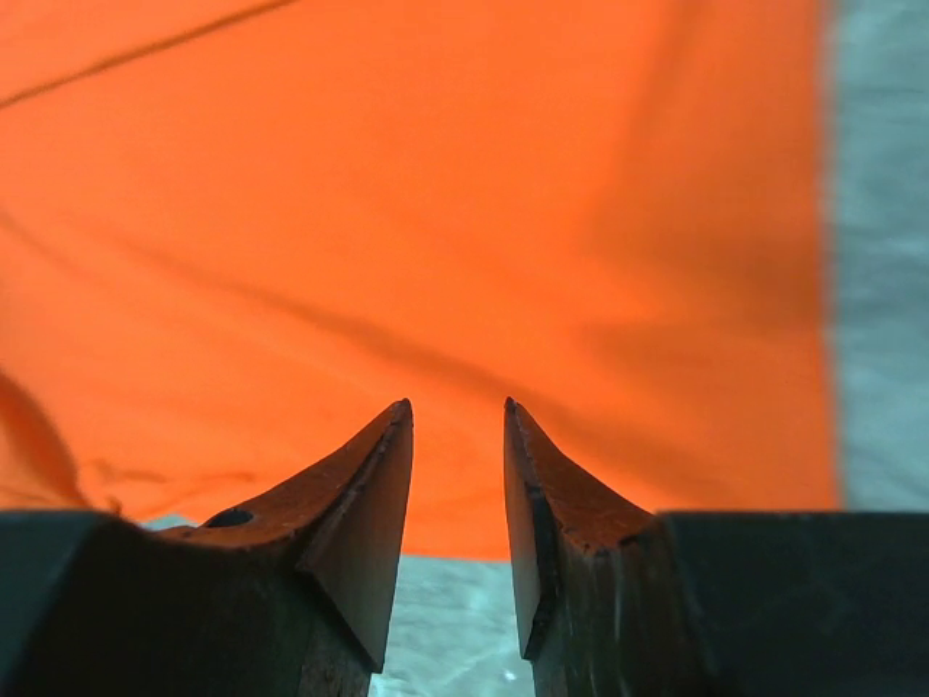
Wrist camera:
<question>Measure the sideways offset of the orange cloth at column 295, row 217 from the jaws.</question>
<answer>Left 0.070 m.</answer>
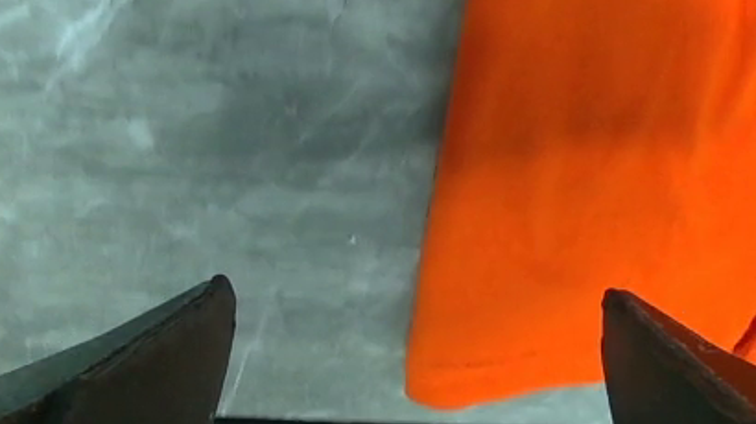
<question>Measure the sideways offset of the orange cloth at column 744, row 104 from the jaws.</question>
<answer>Right 0.087 m.</answer>
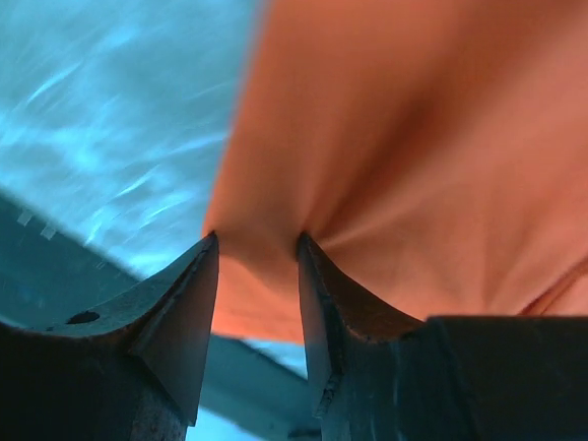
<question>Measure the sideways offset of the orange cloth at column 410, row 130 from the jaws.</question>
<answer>Right 0.044 m.</answer>
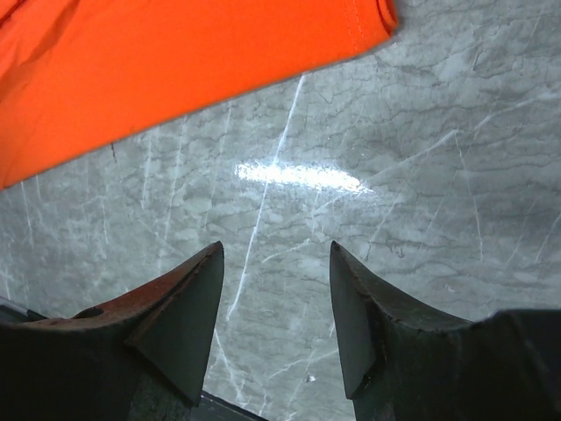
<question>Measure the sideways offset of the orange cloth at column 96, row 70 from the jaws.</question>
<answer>Left 0.138 m.</answer>
